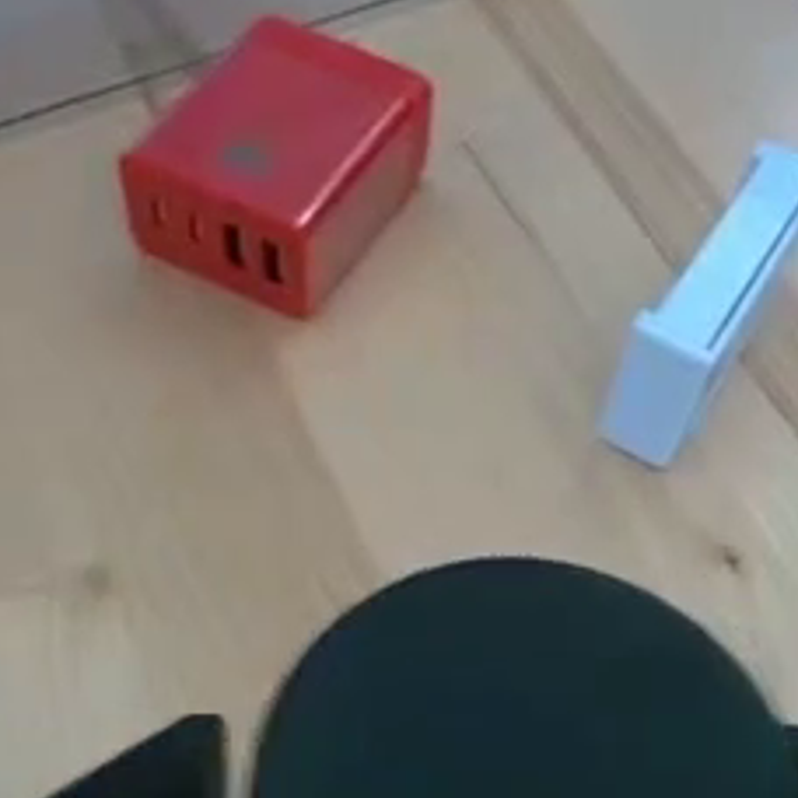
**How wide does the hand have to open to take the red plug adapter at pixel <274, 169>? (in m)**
0.052

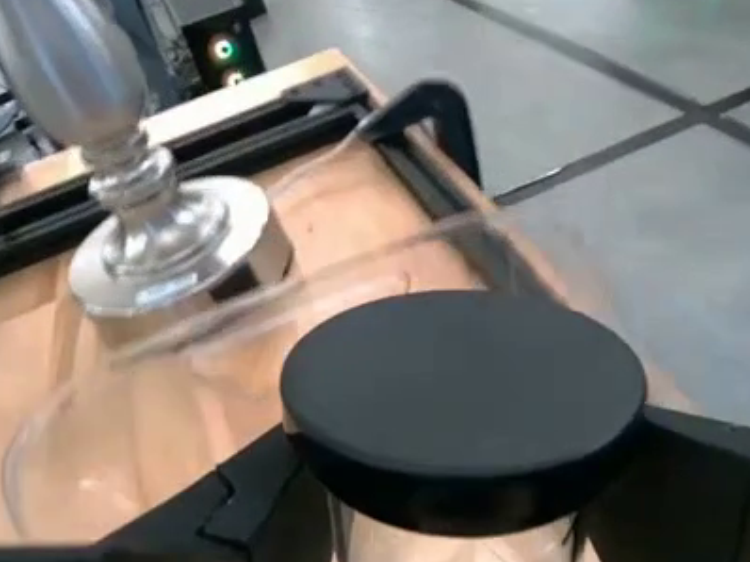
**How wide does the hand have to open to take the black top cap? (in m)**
0.044

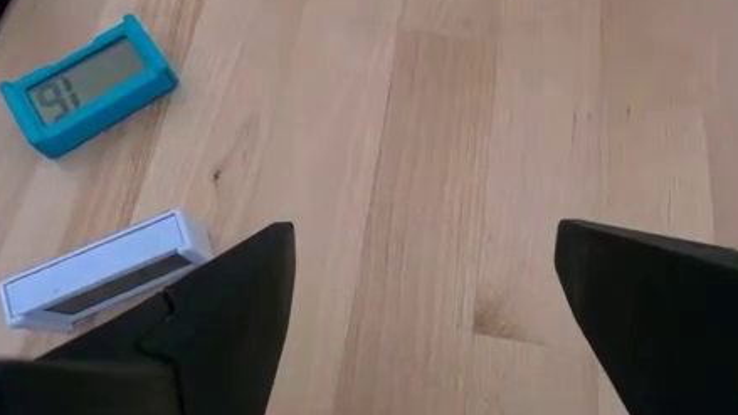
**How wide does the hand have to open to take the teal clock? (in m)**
0.036

